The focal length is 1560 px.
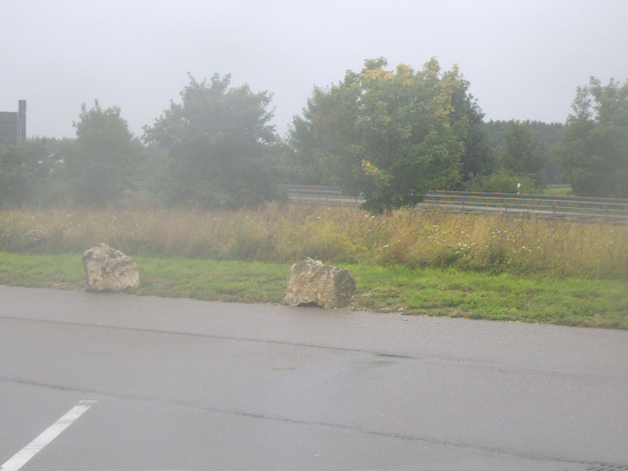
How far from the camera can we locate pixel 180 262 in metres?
25.3

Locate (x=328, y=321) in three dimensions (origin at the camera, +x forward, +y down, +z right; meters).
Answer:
(18.20, 0.99, 0.17)

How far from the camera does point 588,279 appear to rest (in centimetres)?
2019

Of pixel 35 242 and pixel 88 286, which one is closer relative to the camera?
pixel 88 286

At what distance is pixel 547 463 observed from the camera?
9507 mm

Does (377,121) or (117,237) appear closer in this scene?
(117,237)

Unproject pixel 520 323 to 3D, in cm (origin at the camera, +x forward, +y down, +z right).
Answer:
(1739, 98, 230)

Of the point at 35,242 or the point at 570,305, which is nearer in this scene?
the point at 570,305

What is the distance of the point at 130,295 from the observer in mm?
22243

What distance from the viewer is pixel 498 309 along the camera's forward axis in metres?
18.6

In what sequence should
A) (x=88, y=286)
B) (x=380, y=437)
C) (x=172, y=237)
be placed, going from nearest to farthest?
(x=380, y=437) < (x=88, y=286) < (x=172, y=237)

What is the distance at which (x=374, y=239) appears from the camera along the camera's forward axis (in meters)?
28.0

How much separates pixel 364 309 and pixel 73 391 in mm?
7196

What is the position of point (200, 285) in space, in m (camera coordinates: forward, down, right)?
(22.69, 0.72, -1.64)

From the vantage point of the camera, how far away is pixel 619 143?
260ft

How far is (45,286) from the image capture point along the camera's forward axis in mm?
24171

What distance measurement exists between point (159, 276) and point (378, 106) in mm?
31854

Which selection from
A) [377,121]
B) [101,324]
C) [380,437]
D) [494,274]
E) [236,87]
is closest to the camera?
[380,437]

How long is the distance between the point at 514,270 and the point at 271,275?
12.1 ft

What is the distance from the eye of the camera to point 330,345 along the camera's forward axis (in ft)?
51.5

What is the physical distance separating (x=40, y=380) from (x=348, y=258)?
1059cm

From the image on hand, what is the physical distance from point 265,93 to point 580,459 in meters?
67.7

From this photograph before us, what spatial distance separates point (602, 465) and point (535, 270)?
38.7ft
